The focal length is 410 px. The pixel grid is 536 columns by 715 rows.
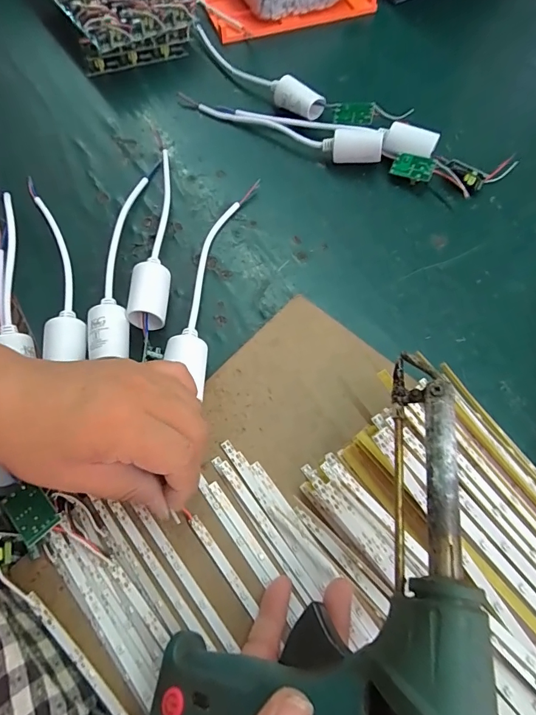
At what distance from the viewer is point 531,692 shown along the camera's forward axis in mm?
199

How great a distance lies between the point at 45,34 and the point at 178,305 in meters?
0.398

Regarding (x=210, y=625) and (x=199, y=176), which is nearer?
(x=210, y=625)

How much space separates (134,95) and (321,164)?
8.31 inches

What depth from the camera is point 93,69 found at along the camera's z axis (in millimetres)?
430

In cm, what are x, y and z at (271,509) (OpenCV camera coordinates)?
(0.2, 9.3, 25.1)

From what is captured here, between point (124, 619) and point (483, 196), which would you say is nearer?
point (124, 619)

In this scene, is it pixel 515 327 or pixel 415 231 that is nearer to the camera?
pixel 515 327

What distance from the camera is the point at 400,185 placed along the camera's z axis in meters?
0.370

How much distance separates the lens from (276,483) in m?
0.261

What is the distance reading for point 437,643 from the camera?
0.455 ft

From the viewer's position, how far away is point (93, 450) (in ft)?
0.620

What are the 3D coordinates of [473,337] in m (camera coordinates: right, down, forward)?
(0.154, -0.015, 0.307)

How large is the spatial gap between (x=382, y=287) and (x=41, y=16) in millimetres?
515

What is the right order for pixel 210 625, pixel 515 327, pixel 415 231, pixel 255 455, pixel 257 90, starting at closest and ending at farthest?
pixel 210 625, pixel 255 455, pixel 515 327, pixel 415 231, pixel 257 90

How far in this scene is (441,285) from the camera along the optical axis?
32.6cm

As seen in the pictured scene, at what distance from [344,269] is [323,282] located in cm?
2.2

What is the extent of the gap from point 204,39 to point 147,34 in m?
0.064

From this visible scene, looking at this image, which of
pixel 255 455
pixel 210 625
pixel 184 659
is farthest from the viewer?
pixel 255 455

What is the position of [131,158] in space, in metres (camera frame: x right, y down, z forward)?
(-0.127, -0.186, 0.382)

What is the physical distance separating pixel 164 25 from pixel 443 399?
46.1 centimetres

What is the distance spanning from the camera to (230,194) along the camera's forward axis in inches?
14.05

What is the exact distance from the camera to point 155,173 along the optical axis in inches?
14.60
